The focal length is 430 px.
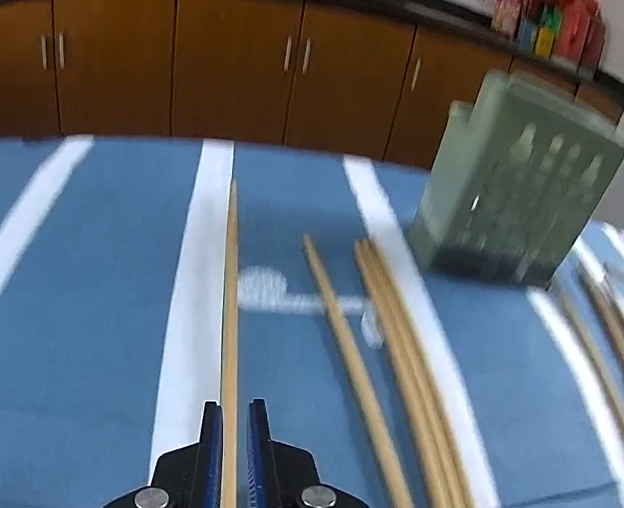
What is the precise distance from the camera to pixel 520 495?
17.2 centimetres

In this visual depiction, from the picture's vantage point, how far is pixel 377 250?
30.1cm

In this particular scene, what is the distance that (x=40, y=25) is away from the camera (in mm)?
980

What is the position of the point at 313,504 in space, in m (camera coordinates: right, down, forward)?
(0.002, 0.045, 0.068)

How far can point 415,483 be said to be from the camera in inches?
6.63

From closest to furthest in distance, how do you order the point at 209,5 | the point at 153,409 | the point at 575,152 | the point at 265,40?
the point at 153,409
the point at 575,152
the point at 209,5
the point at 265,40

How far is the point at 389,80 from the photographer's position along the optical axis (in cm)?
136.3

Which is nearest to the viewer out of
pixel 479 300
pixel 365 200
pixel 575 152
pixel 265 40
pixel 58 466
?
pixel 58 466

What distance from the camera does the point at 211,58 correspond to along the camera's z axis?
3.961 feet

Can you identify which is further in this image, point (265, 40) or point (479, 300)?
point (265, 40)

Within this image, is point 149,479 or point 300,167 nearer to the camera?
point 149,479

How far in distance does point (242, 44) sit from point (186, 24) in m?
0.181

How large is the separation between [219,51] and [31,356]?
123.7 cm

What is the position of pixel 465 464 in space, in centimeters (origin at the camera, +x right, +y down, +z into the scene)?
(7.9, 9.7, 18.1)

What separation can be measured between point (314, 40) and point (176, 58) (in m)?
0.428

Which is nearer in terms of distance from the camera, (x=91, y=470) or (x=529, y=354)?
(x=91, y=470)

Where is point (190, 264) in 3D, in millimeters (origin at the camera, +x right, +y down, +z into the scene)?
(-72, 5, 248)

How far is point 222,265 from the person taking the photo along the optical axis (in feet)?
0.832

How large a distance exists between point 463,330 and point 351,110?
1273mm

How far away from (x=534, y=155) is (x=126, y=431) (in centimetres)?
27.3

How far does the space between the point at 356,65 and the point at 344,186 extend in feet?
3.634

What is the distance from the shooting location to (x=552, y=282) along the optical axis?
1.099 ft

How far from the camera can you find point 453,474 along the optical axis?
17.1 cm
